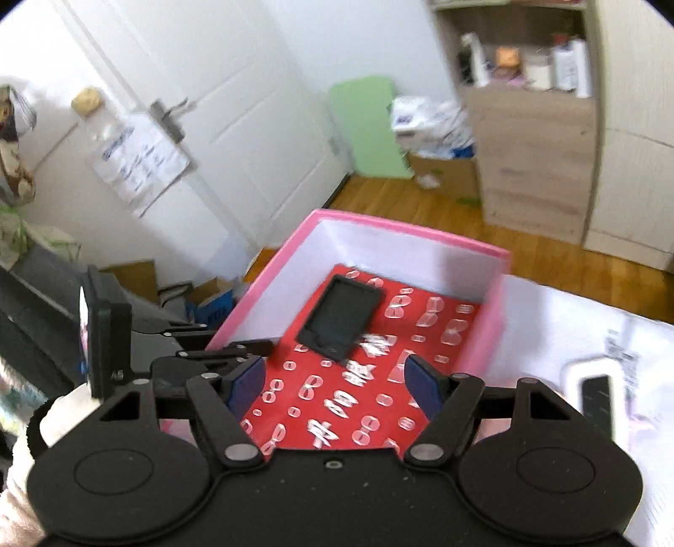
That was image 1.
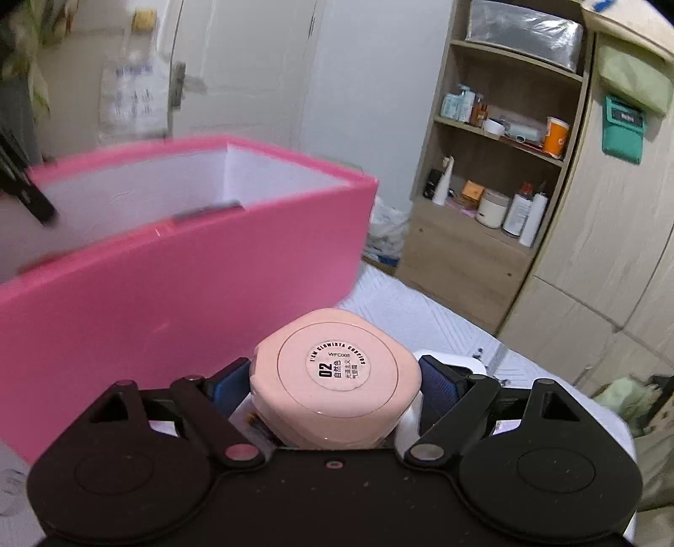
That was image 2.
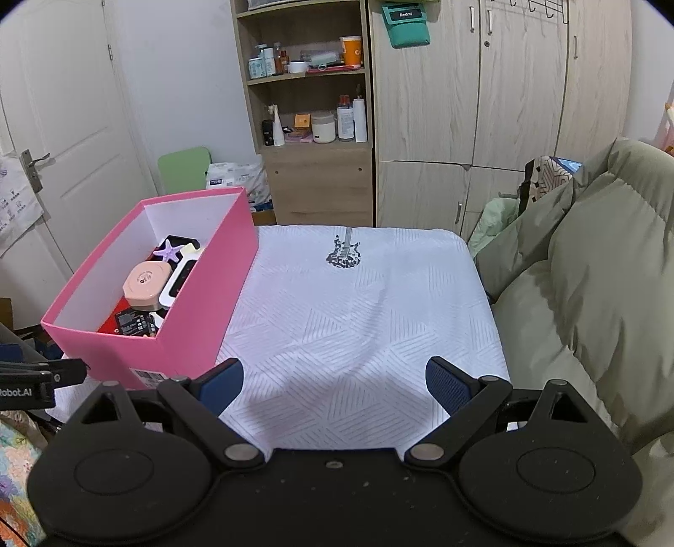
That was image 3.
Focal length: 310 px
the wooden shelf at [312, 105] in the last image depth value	122.0 cm
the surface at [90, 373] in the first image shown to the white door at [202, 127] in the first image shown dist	118.6 cm
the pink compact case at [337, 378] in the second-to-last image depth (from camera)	10.8 cm
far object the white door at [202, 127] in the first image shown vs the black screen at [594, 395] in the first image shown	the white door
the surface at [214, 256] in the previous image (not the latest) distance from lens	13.7 cm
